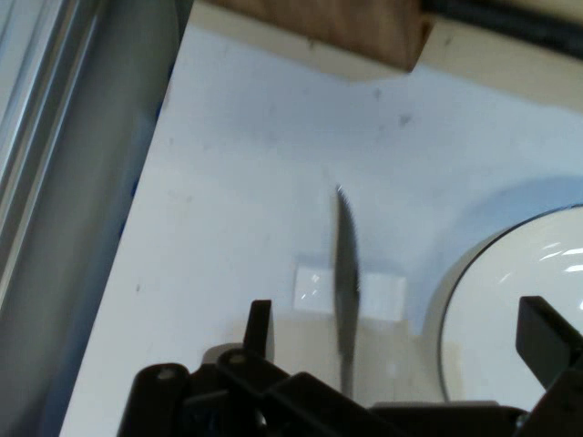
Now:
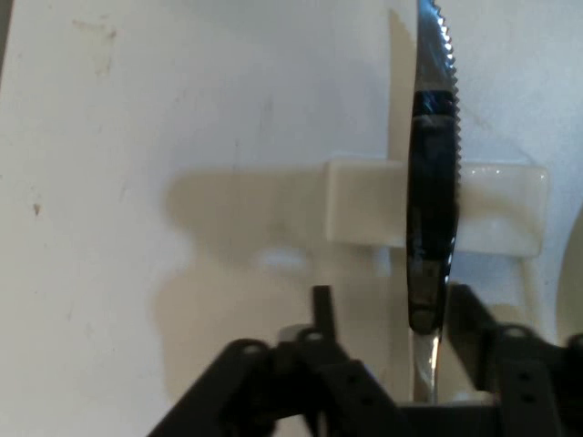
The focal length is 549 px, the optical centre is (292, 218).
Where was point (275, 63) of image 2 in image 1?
[272, 215]
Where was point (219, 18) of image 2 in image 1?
[244, 191]
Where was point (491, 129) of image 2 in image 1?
[384, 253]
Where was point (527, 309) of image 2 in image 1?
[405, 354]
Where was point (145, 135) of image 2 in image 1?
[201, 251]
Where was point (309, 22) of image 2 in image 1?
[290, 195]
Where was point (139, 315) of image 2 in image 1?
[189, 353]
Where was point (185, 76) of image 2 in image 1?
[224, 220]
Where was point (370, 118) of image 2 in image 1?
[321, 245]
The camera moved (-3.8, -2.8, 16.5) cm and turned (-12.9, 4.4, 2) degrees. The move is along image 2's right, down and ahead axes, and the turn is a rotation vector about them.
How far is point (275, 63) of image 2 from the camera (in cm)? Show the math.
In image 1: (272, 215)
Lens distortion: small
With the camera's turn undone = (272, 215) rotated by (12.9, -4.4, -2) degrees = (226, 90)
Parallax in x = 226 - 275 = -49 px
Pixels from centre = 226 - 292 = -66 px
Depth = (focal length * move right - pixels from centre * move ahead) / parallax = (549 * (-3.8) - (-66) * 16.5) / (-49) = (-2086.2 - (-1089)) / (-49) = -997.2 / (-49) = 20.4 cm
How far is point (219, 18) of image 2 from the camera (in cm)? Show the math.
In image 1: (244, 191)
Lens distortion: small
With the camera's turn undone = (244, 191) rotated by (12.9, -4.4, -2) degrees = (195, 65)
Parallax in y = 65 - 18 = 47 px
Pixels from centre = 65 - 218 = -153 px
Depth = (focal length * move down - pixels from centre * move ahead) / parallax = (549 * (-2.8) - (-153) * 16.5) / 47 = (-1537.2 - (-2524.5)) / 47 = 987.3 / 47 = 21.0 cm
